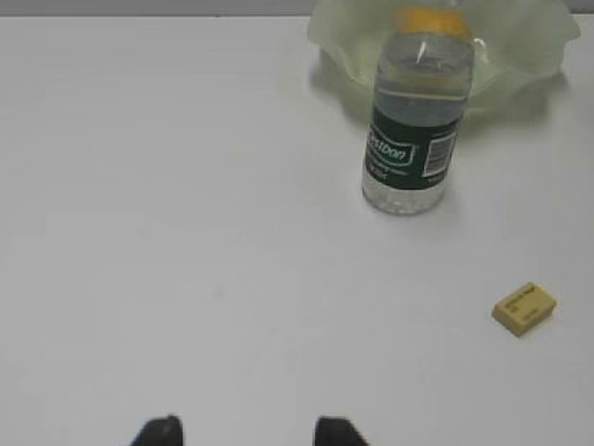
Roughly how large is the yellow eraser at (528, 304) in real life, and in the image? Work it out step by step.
Actual size: about 3.4 cm
Endpoints: (502, 324), (545, 293)
Size in the image = sqrt((545 - 502)^2 + (324 - 293)^2) = 53 px
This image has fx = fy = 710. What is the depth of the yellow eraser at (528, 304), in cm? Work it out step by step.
Depth = focal length * actual size / size in the image = 710 * 3.4 / 53 = 45.5 cm
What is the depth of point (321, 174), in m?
0.532
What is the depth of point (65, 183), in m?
0.530
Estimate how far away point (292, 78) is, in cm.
61.9
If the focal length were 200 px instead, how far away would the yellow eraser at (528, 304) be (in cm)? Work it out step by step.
Depth = focal length * actual size / size in the image = 200 * 3.4 / 53 = 12.8 cm
